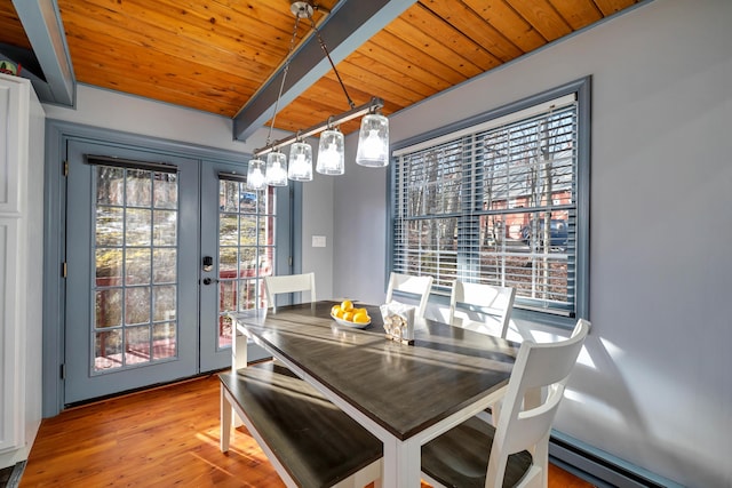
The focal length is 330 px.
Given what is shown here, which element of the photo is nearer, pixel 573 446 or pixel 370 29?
pixel 370 29

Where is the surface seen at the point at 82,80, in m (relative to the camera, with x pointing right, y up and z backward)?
(-2.05, 1.18, -2.36)

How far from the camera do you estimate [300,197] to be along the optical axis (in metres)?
3.47

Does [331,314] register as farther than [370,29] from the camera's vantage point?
Yes

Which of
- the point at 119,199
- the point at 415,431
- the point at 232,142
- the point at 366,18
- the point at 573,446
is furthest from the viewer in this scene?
the point at 232,142

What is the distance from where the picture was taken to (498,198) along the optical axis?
2.19 metres

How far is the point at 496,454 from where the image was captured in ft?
2.93

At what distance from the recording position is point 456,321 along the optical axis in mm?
2143

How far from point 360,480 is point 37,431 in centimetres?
232

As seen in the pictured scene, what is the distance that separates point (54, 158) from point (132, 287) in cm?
106

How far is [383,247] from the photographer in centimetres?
307

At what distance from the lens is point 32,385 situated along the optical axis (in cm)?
195

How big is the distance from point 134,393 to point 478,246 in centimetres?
294

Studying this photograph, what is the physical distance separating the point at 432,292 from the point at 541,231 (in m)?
0.94

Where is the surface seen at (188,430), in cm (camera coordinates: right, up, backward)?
(-116, -121, -212)

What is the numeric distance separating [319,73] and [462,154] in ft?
3.87

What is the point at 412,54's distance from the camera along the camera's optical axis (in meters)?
2.00

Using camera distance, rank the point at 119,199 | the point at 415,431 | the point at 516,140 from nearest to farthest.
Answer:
the point at 415,431 → the point at 516,140 → the point at 119,199

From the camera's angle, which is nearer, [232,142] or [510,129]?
[510,129]

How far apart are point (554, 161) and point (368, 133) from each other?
127 cm

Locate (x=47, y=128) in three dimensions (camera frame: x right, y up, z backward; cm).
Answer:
(-221, 80, -226)

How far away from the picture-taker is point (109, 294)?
2.56 meters

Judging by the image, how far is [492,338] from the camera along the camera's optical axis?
5.04 feet
